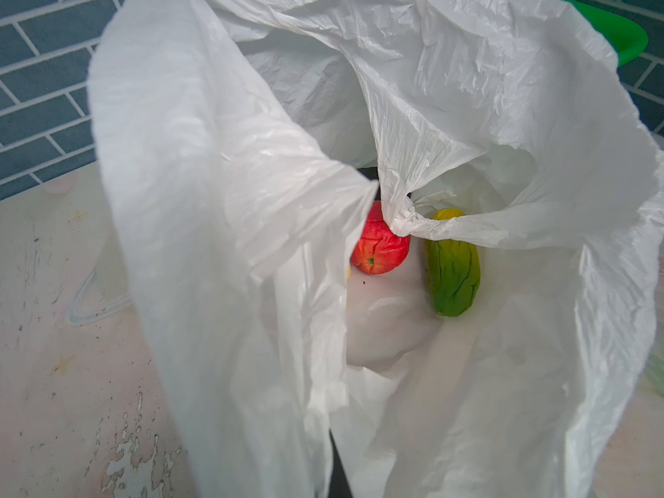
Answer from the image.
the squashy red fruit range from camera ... 279 mm
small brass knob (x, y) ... Not found
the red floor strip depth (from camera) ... Can't see any red floor strip
